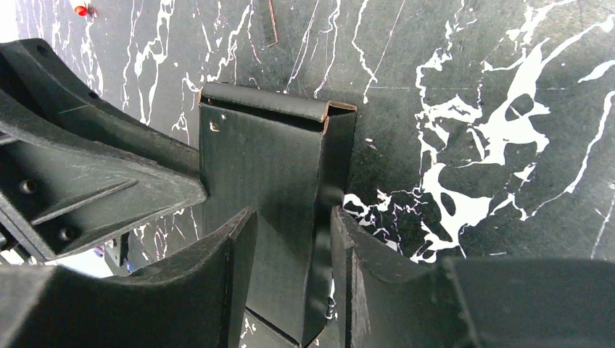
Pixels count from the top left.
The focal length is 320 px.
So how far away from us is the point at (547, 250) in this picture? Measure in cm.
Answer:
10.9 cm
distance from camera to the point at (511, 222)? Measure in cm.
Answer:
11.4 cm
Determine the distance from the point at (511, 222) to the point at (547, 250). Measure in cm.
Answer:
1.4 cm
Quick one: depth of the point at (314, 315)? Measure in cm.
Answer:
16.4 cm
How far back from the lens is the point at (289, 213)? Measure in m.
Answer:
0.144 m
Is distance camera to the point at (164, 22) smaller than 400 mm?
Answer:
Yes
